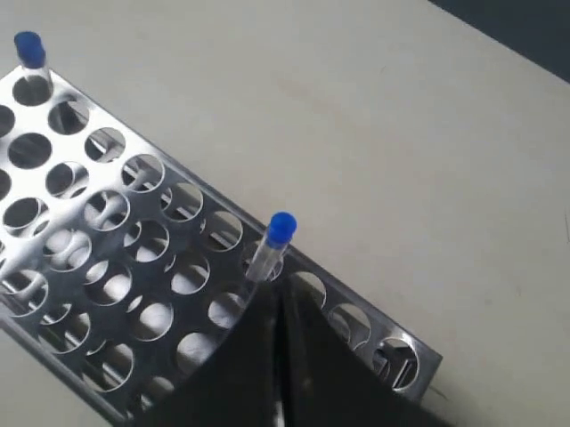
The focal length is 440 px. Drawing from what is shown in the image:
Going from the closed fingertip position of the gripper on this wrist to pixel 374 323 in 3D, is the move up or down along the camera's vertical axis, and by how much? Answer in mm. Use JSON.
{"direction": "down", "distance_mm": 30}

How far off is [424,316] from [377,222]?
7.2 centimetres

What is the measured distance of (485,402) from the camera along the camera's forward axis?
0.28 meters

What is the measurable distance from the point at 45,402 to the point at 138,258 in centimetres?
11.8

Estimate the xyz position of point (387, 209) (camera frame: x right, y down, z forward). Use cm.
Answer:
(7.8, 1.2, 33.0)

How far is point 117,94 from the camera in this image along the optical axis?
1.125 feet

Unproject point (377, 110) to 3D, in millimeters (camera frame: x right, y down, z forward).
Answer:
(77, -69, 363)

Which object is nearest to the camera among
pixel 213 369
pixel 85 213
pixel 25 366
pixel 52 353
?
pixel 213 369

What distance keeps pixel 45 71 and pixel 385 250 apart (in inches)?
9.42

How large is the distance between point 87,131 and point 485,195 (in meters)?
0.28

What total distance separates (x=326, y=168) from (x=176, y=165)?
13.8 centimetres

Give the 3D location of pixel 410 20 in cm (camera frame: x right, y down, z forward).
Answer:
(11.6, -15.9, 40.5)

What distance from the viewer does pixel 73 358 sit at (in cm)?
19.1

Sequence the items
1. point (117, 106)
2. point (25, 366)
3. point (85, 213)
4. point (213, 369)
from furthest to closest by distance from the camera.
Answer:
point (117, 106), point (25, 366), point (85, 213), point (213, 369)

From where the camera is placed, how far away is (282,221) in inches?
7.47

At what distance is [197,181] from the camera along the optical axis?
230 mm

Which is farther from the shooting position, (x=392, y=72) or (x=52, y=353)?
(x=392, y=72)

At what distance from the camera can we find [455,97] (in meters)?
0.38

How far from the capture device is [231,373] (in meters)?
0.07

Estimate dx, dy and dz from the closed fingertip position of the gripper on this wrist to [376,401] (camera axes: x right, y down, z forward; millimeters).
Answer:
(14, -1, -55)

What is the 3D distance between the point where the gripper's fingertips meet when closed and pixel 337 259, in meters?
0.20

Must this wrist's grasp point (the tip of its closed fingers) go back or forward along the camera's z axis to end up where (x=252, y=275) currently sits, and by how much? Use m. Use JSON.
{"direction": "forward", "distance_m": 0.095}

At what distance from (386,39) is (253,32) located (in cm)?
11.9

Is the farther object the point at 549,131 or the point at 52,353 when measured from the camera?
the point at 549,131

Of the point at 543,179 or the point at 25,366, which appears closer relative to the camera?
the point at 25,366

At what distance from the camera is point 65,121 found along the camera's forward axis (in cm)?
24.2

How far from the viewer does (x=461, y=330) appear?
30.1 cm
